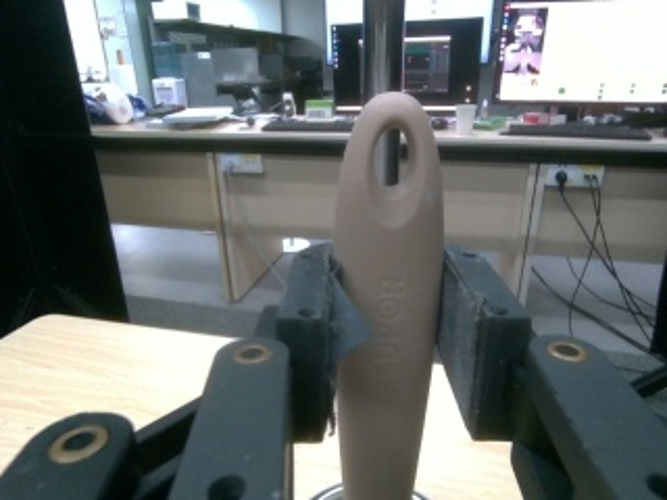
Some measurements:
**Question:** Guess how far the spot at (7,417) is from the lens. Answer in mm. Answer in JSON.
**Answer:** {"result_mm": 496}

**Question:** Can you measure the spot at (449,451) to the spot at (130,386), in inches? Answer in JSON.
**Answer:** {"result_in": 14.5}

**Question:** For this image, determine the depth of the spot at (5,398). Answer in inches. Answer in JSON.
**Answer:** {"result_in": 20.7}

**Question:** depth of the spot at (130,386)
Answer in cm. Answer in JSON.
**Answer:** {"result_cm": 53.5}

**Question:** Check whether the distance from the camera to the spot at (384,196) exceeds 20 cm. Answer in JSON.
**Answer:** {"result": false}

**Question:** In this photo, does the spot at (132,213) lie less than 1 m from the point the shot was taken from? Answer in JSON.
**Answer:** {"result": false}

